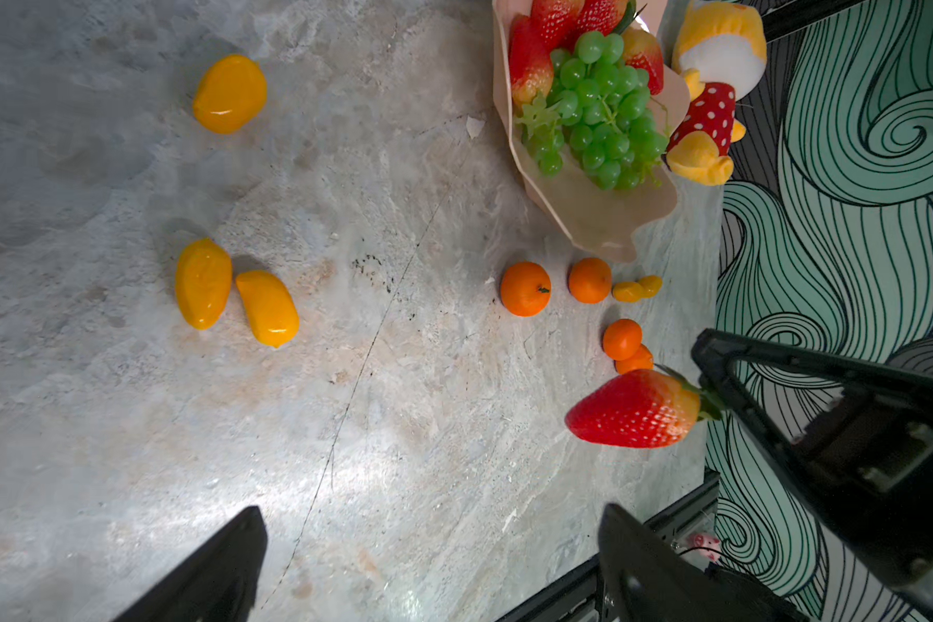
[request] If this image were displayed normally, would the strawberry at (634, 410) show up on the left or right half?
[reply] Right.
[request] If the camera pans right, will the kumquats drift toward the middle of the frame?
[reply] Yes.
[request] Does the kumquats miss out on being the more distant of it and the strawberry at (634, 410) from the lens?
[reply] No.
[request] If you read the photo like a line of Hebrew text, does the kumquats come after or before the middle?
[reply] Before.
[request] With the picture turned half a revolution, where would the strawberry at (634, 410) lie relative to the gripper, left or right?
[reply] Left.
